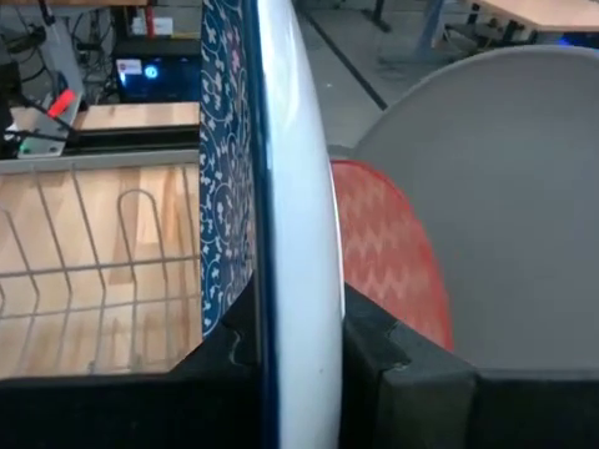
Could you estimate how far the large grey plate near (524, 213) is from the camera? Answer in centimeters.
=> 19.3 centimeters from the camera.
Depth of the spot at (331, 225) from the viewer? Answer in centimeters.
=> I'd say 7.4 centimeters.
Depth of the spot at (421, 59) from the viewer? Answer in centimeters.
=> About 337.3 centimeters.
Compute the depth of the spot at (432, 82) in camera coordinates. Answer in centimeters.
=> Roughly 24.4 centimeters from the viewpoint.
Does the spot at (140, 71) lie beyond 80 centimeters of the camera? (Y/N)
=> Y
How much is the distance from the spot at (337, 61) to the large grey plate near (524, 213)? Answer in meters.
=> About 3.451 meters apart.
